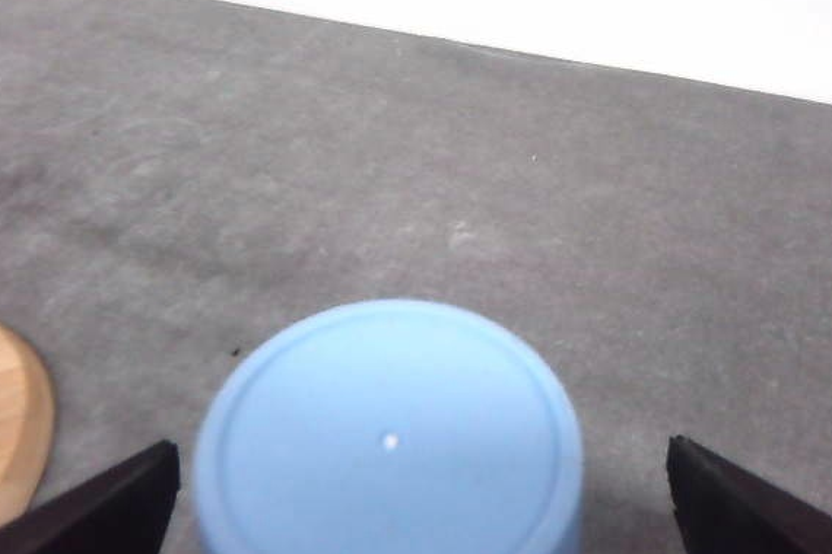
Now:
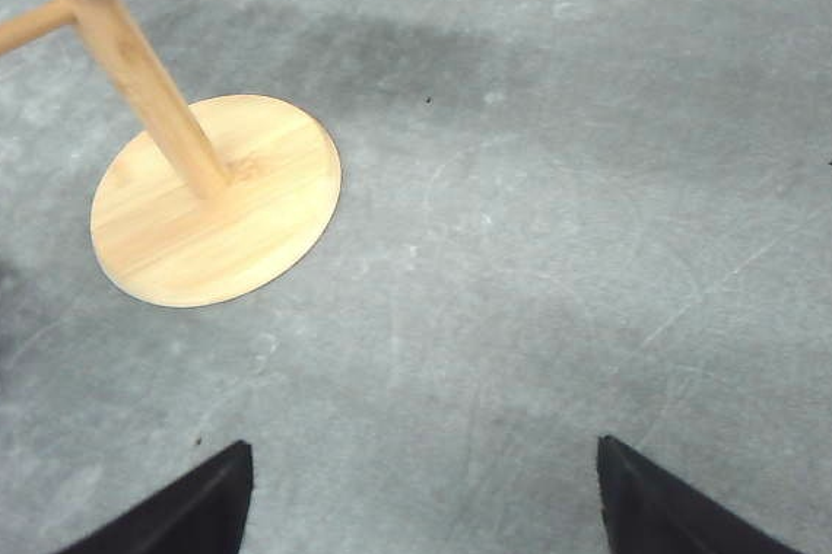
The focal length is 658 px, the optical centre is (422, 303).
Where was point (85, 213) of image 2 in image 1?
out of view
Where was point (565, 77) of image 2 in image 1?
hidden
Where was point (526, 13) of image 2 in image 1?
[410, 240]
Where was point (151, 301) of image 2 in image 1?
out of view
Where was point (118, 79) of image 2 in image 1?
out of view
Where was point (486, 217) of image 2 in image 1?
out of view
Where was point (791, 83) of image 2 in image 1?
[803, 409]
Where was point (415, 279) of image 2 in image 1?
out of view
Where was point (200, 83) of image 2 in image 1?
out of view
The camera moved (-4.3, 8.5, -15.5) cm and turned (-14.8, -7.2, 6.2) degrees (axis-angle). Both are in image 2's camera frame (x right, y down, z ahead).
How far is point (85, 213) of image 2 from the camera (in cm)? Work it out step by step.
In image 1: out of view, so can't triangulate
Depth ≈ 40.7 cm
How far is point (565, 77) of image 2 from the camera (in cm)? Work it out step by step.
In image 1: hidden, so can't triangulate
Depth ≈ 39.7 cm
